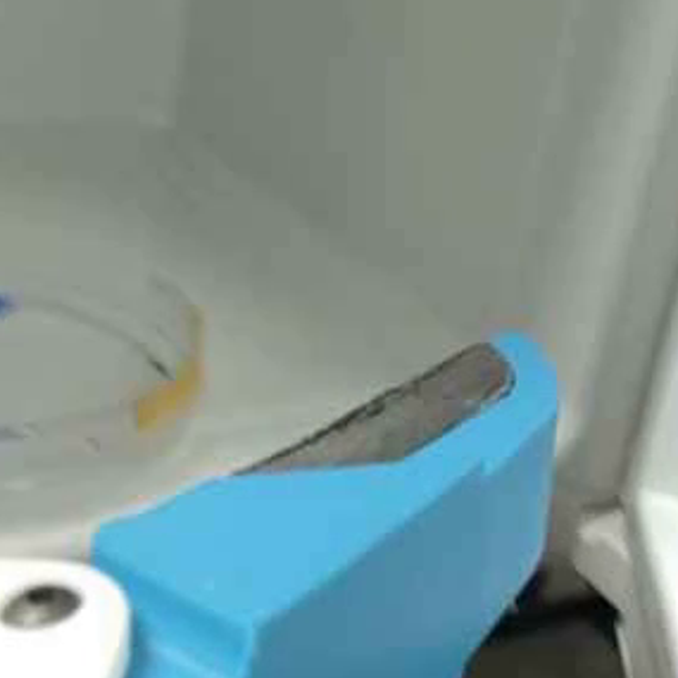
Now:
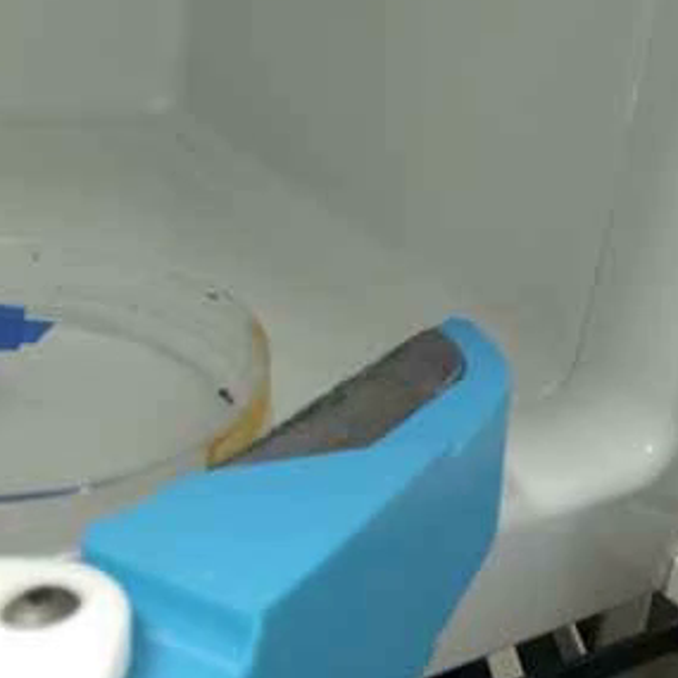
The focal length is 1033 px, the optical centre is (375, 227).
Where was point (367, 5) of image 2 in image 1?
[339, 36]
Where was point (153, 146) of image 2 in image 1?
[145, 155]
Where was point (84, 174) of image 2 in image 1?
[80, 178]
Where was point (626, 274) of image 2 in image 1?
[541, 281]
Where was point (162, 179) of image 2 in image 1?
[151, 186]
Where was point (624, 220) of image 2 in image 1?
[541, 233]
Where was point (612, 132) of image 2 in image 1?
[534, 156]
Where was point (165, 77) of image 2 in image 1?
[161, 93]
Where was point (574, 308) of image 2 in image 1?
[499, 310]
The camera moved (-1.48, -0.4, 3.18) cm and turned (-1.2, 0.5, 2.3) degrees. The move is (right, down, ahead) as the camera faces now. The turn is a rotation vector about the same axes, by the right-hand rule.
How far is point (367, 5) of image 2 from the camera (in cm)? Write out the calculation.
Match in image 1: (339, 36)
Lens distortion: small
Without the rotation = (339, 36) rotated by (1.2, -0.5, -2.3) degrees = (322, 15)
Disparity in x = 322 - 367 = -45 px
Pixels from centre = 322 - 375 = -53 px
Depth = (focal length × move right - pixels from centre × move ahead) / disparity = (1033 × (-1.48) - (-53) × 3.18) / (-45) = (-1528.84 - (-168.54)) / (-45) = -1360.3 / (-45) = 30.2 cm
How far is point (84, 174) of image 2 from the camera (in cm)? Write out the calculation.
Match in image 1: (80, 178)
Lens distortion: small
Without the rotation = (80, 178) rotated by (1.2, -0.5, -2.3) degrees = (68, 168)
Disparity in x = 68 - 84 = -16 px
Pixels from centre = 68 - 375 = -307 px
Depth = (focal length × move right - pixels from centre × move ahead) / disparity = (1033 × (-1.48) - (-307) × 3.18) / (-16) = (-1528.84 - (-976.26)) / (-16) = -552.58 / (-16) = 34.5 cm
